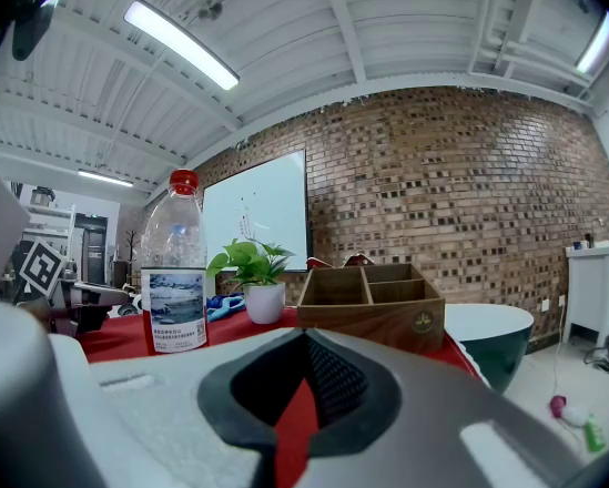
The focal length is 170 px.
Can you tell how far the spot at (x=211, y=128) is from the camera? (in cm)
about 211.2 centimetres
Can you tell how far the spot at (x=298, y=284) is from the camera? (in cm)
about 143.4 centimetres
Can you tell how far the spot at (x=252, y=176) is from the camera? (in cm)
about 136.3 centimetres
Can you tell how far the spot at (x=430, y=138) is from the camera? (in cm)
about 106.2 centimetres
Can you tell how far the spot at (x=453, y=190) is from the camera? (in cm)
about 98.3 centimetres
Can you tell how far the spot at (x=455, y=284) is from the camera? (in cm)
about 92.9 centimetres
